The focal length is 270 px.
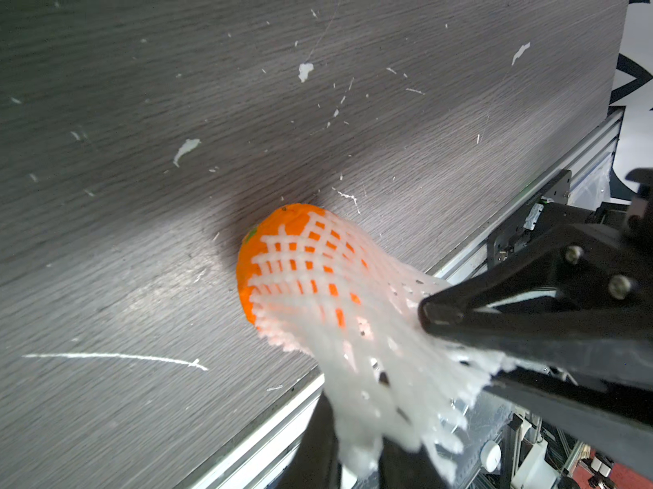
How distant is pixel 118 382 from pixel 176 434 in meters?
0.05

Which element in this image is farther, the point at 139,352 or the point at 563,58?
the point at 563,58

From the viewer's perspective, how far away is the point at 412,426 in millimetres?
68

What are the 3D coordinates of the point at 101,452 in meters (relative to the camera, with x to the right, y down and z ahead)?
(-0.121, 0.106, 0.166)

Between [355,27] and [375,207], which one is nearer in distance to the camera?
[355,27]

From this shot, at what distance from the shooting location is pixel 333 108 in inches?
6.63

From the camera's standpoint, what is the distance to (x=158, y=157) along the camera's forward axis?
0.444ft

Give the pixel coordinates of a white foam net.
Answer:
[316,271]

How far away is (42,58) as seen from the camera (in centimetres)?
10.9

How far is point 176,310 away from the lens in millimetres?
161

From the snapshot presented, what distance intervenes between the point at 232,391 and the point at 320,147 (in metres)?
0.16

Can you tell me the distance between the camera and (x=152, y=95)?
0.13 meters

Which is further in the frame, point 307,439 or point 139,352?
point 139,352

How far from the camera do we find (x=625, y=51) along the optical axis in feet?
1.28

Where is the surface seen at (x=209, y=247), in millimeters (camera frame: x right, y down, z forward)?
(-63, 1, 159)

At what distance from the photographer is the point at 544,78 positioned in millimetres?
276

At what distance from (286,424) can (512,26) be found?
38.1 centimetres

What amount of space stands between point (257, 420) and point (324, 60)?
24.1 cm
